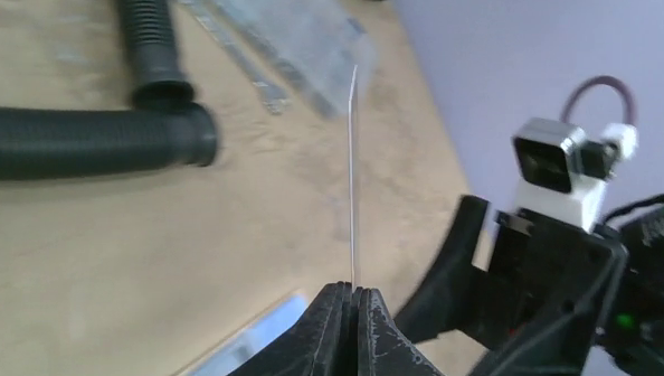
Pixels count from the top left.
depth reading for the card at 353,168 (cm) ... 60.8
the point at 127,232/the point at 477,31 closer to camera ... point at 127,232
the point at 438,48 camera depth (cm) ... 86.1
the point at 205,8 distance from viewpoint (cm) ... 52.2
depth of the point at 446,95 (cm) ... 86.4
3D dist the point at 119,163 to the card at 353,168 (cm) ... 30.8
the point at 119,163 z-depth (cm) ... 35.8
the point at 81,95 range from camera (cm) ... 40.0
